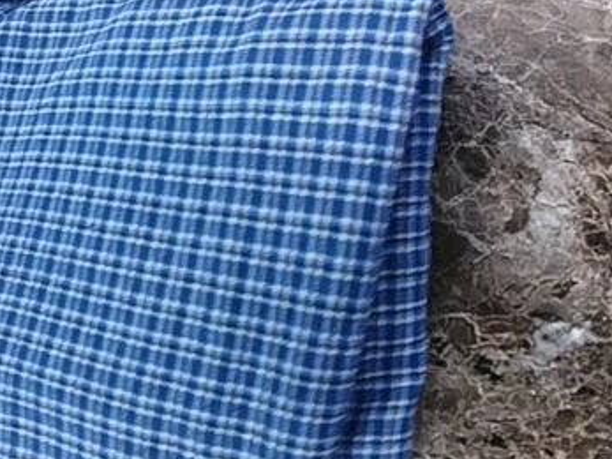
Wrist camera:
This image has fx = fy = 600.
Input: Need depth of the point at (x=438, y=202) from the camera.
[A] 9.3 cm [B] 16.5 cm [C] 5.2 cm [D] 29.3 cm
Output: [B]
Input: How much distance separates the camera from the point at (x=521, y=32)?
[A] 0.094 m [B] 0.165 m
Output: [B]
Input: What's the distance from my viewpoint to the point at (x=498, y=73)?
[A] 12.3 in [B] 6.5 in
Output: [B]
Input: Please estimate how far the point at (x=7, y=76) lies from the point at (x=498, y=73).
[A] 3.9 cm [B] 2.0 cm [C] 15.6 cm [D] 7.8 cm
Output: [C]
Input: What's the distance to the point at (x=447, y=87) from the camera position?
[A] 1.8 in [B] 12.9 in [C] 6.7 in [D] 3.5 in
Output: [C]
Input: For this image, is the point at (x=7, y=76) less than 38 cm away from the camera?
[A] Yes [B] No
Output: [A]
